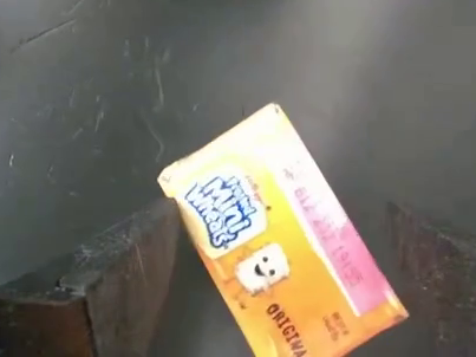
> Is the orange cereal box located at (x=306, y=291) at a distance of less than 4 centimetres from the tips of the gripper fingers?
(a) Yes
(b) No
(a) Yes
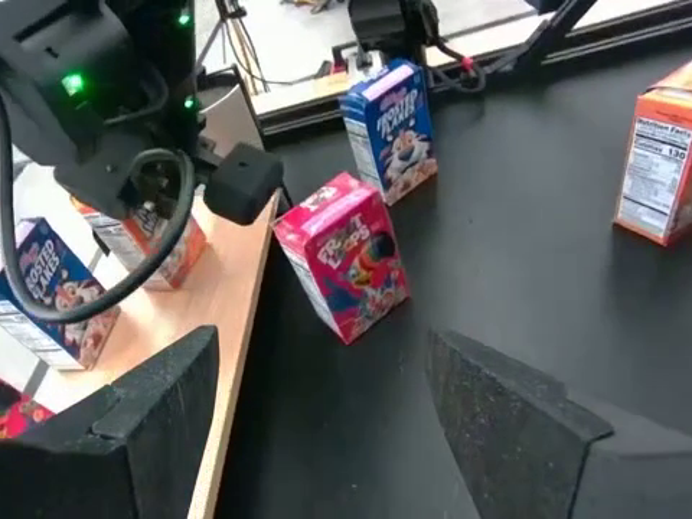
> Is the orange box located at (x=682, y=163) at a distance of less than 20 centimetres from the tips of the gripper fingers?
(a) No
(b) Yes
(a) No
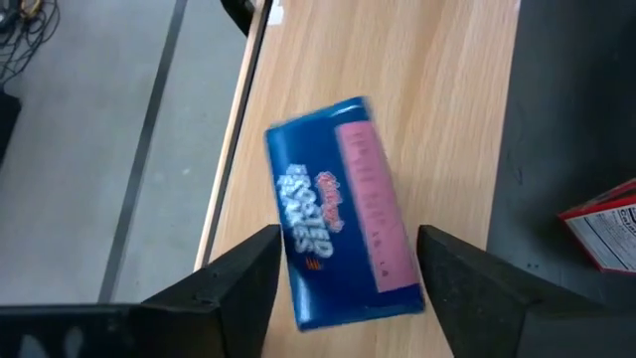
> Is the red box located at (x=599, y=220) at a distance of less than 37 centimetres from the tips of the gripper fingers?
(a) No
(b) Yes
(b) Yes
